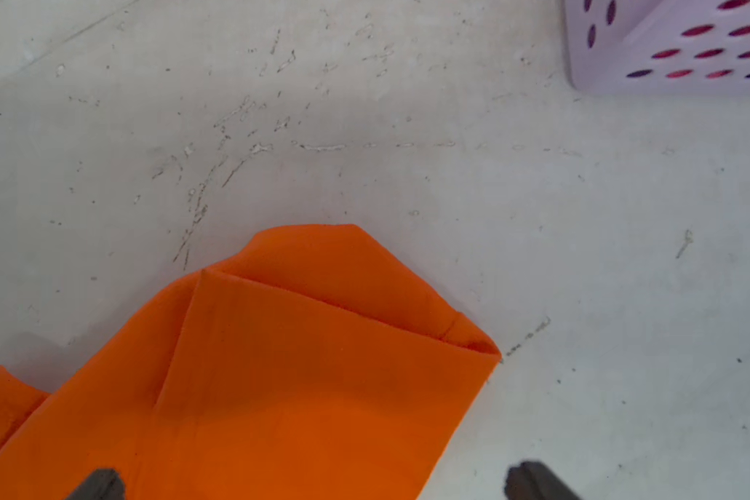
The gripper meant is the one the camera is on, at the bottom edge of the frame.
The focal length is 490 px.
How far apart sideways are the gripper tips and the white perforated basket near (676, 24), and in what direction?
right by 111 mm

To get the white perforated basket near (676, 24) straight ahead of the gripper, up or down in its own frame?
up

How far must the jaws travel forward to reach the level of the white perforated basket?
98 mm

